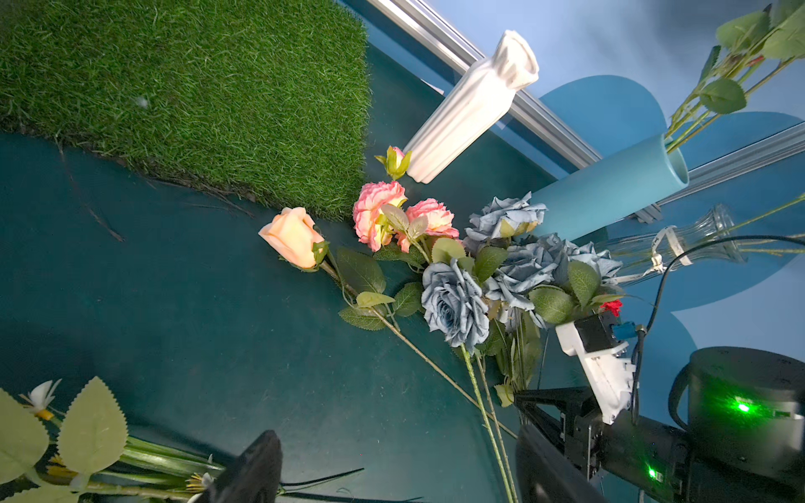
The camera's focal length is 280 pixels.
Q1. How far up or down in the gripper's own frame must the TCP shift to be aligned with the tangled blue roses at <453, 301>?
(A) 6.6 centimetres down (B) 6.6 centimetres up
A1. A

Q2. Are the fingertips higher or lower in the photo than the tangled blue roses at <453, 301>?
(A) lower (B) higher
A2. A

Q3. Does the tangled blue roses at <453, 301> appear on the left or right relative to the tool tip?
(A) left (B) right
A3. B

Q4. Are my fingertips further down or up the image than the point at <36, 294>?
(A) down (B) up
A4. A

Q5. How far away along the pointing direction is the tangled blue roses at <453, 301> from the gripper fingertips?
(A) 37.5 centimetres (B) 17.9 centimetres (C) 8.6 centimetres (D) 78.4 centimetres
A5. B

